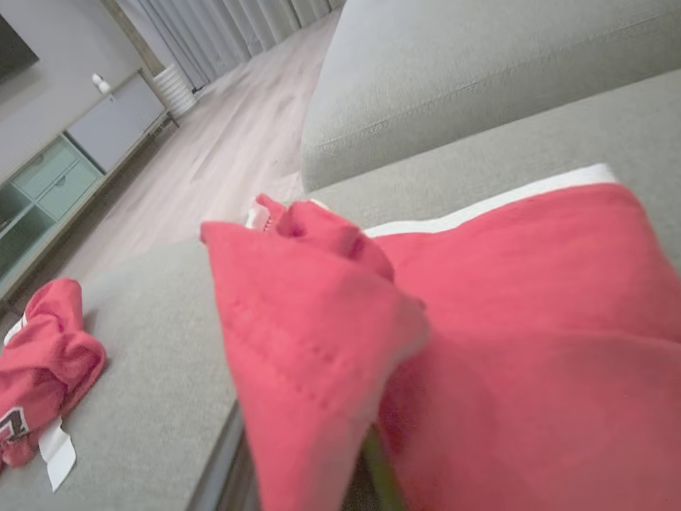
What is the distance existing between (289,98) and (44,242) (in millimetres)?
1530

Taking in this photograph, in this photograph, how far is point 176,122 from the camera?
2.866 m

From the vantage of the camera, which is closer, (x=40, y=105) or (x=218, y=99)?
(x=40, y=105)

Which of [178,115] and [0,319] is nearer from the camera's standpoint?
[0,319]

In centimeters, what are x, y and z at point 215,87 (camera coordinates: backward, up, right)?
(-325.3, 156.1, -116.6)

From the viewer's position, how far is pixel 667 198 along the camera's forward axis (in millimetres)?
176

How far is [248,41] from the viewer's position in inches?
132.43

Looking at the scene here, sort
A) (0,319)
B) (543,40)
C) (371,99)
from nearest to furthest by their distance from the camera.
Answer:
(543,40) → (371,99) → (0,319)

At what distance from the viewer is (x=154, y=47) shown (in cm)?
307.9

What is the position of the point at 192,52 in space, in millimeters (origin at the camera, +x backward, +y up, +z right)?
(-3462, 2019, -1471)

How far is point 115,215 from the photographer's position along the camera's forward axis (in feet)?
6.449

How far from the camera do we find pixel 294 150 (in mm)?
1409

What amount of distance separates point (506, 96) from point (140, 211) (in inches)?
72.59

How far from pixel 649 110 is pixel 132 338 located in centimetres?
40.7

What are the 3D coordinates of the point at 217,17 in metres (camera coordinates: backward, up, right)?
(-3.245, 2.196, -1.135)

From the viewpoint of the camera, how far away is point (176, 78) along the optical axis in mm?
2951

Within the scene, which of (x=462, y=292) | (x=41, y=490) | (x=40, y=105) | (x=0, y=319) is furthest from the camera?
(x=40, y=105)

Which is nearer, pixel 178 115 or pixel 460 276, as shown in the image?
pixel 460 276

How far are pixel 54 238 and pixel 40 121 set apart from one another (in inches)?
37.90

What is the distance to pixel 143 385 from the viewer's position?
0.236 meters

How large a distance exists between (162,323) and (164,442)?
116 mm

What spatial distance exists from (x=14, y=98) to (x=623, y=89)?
9.673ft

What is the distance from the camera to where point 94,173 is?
2.029m
